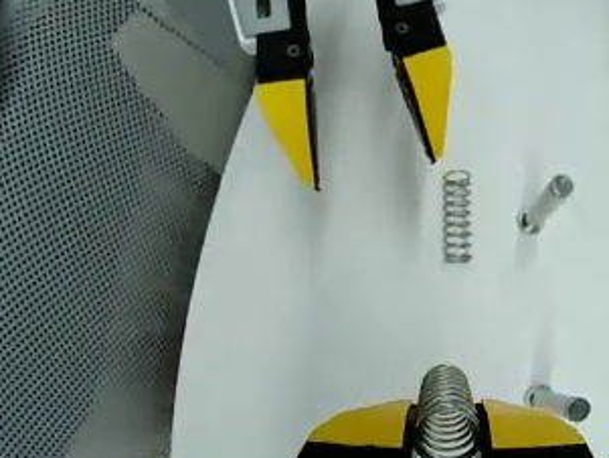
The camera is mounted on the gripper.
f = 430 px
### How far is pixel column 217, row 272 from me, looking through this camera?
Approximately 26.0 centimeters.

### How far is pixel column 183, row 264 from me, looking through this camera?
Approximately 30.8 centimeters.

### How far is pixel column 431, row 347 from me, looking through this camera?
Approximately 21.5 centimeters.

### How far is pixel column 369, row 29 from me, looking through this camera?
Approximately 29.2 centimeters.

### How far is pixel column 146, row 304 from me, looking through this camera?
Approximately 28.1 centimeters.

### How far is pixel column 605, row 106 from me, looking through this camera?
Approximately 23.3 centimeters.

